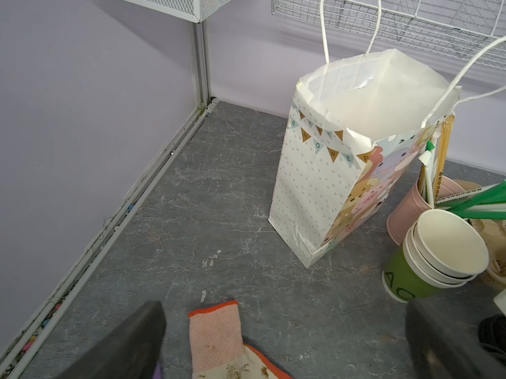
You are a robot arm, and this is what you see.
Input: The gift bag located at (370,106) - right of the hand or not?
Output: Yes
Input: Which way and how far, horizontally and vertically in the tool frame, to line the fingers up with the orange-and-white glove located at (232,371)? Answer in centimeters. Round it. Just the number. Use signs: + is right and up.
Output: [-6, -25]
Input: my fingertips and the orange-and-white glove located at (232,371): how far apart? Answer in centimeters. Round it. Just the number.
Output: 27
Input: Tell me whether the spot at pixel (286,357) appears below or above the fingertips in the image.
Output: Below
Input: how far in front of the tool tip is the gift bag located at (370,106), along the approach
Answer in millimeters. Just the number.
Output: 378
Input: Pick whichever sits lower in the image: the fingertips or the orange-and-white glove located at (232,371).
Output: The orange-and-white glove located at (232,371)
